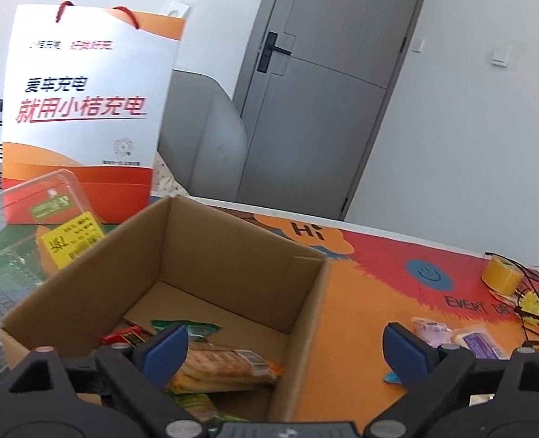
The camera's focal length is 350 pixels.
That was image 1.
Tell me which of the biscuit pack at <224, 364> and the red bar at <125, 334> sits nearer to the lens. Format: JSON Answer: {"estimate": "biscuit pack"}
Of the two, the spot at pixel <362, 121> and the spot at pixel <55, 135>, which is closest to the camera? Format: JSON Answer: {"estimate": "spot at pixel <55, 135>"}
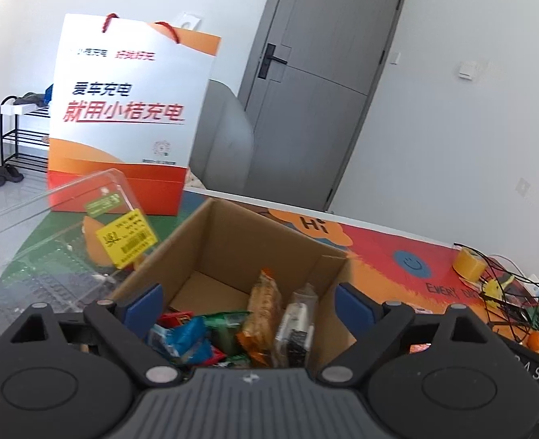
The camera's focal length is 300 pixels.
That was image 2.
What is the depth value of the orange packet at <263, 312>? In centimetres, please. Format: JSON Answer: {"estimate_cm": 26.2}
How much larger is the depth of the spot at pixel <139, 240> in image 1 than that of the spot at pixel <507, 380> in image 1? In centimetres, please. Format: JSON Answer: {"estimate_cm": 20.7}
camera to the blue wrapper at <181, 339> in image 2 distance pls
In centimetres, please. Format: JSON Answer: {"estimate_cm": 20.2}
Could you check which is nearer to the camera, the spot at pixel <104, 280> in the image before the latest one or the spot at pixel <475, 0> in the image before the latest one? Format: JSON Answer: {"estimate": "spot at pixel <104, 280> in the image before the latest one"}
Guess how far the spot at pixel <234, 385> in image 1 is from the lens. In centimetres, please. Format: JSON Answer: {"estimate_cm": 21.9}
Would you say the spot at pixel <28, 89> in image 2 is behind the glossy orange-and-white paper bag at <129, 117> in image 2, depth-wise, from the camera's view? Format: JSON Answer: {"estimate": true}
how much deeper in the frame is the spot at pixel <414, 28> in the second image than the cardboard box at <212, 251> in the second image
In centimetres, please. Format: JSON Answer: {"estimate_cm": 112.0}
